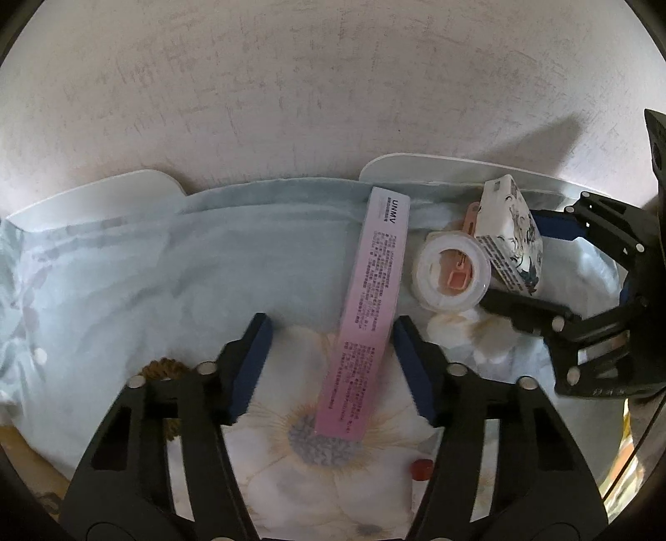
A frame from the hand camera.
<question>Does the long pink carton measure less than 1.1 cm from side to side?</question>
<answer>no</answer>
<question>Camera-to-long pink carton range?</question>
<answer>11.0 cm</answer>
